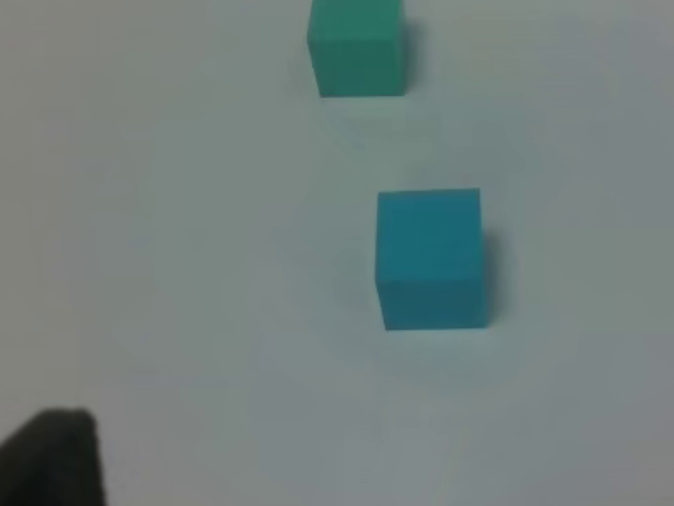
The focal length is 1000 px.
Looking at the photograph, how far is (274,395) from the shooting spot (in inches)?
14.51

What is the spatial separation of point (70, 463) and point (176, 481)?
0.25 meters

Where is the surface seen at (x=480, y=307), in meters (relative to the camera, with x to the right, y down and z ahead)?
(0.052, 0.020, 0.363)

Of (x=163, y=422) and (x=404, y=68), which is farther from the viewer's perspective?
(x=404, y=68)

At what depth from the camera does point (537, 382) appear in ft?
1.19

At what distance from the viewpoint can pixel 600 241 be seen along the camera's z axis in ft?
1.30

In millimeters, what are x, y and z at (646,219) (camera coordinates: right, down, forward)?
(124, -13, 399)

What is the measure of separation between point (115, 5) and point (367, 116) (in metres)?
0.15

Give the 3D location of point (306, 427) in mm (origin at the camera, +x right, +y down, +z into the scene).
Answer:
(-11, 62, 360)

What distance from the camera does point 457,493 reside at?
34.1cm

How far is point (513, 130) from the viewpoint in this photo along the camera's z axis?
43.3cm

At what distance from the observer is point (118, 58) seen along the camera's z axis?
480 millimetres

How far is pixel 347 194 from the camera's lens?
0.42m

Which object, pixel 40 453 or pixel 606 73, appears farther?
pixel 606 73

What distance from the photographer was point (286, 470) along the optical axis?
13.82 inches

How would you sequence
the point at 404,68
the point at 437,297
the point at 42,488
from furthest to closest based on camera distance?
the point at 404,68 > the point at 437,297 > the point at 42,488

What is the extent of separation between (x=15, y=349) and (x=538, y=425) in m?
0.20

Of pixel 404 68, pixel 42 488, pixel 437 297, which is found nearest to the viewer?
pixel 42 488

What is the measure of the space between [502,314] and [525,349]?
0.056 feet

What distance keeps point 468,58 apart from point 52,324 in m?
0.22

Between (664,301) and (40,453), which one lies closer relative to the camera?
(40,453)

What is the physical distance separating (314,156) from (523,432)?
0.500ft

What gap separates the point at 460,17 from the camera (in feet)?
1.57
